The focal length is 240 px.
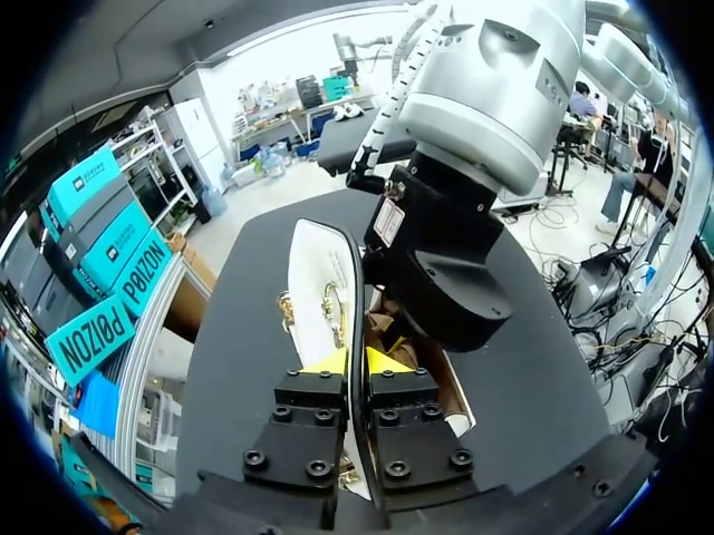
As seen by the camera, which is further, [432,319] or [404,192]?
[404,192]

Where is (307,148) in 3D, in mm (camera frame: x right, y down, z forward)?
(-873, -2078, 3790)

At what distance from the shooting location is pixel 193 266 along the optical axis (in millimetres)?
933

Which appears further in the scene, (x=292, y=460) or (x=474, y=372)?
(x=474, y=372)

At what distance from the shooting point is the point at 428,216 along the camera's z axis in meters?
0.12

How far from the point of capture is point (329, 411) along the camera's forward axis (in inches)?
2.74

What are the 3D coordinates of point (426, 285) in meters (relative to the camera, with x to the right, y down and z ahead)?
(0.035, 0.010, 0.114)

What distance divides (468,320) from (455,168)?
80 millimetres

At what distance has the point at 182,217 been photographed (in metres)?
3.06

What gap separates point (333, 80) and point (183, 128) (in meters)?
2.84

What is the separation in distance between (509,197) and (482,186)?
1855 millimetres

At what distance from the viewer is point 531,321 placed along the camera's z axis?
0.924 ft

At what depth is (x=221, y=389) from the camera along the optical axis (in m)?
0.33

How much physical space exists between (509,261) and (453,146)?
359 millimetres

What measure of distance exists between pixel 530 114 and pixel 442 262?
0.10m

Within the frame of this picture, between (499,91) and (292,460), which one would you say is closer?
(292,460)

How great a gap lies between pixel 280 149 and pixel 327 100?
137.4 cm

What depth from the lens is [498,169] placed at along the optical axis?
0.316 ft

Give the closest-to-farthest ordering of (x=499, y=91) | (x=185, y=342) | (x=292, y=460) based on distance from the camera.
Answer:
(x=292, y=460), (x=499, y=91), (x=185, y=342)

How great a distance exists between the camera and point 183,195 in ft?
9.69

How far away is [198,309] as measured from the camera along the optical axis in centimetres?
97.1

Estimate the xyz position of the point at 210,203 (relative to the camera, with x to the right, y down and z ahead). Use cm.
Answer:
(-228.3, -96.9, 309.9)

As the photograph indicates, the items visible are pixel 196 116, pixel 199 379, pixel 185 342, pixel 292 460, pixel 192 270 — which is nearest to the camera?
pixel 292 460
